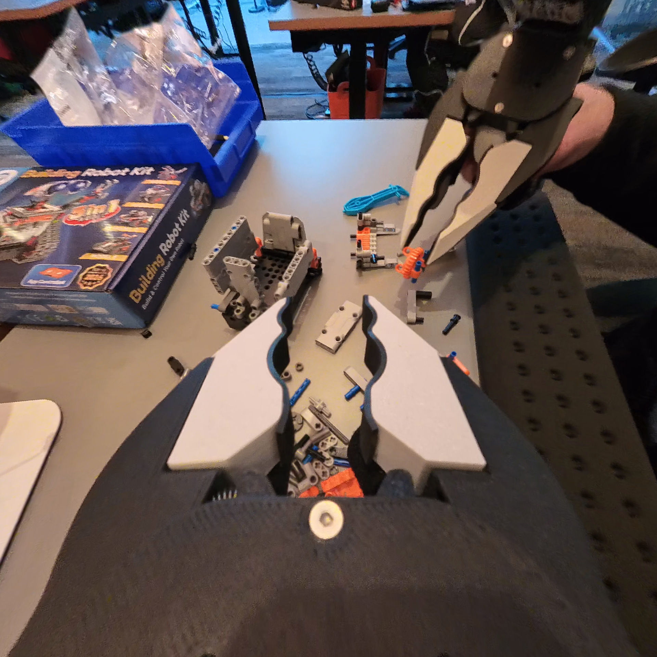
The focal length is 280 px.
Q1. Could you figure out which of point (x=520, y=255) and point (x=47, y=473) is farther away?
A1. point (x=520, y=255)

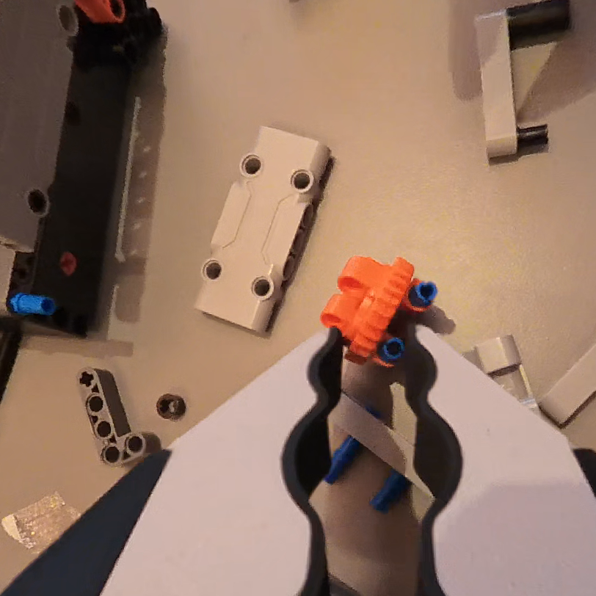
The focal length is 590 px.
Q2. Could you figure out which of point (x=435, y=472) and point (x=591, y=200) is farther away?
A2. point (x=591, y=200)

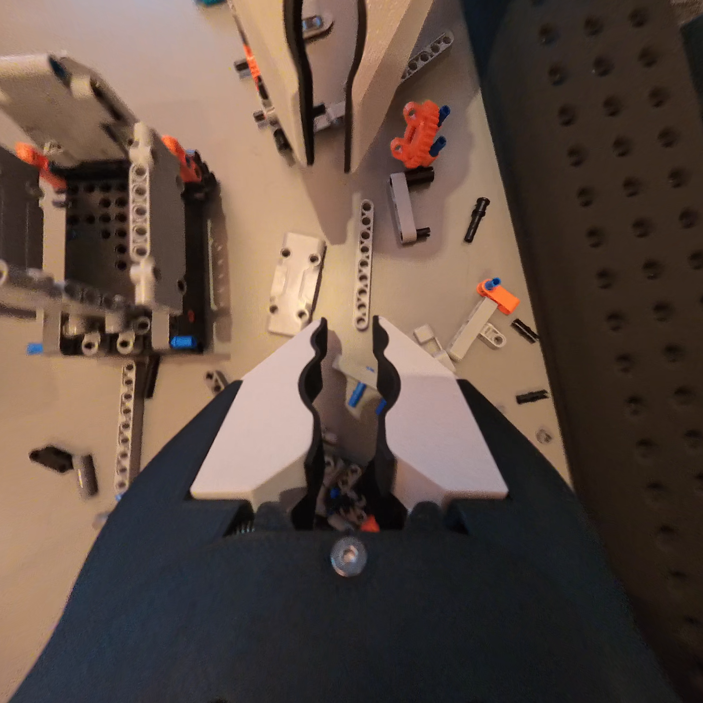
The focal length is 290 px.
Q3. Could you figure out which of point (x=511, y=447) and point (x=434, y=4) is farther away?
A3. point (x=434, y=4)

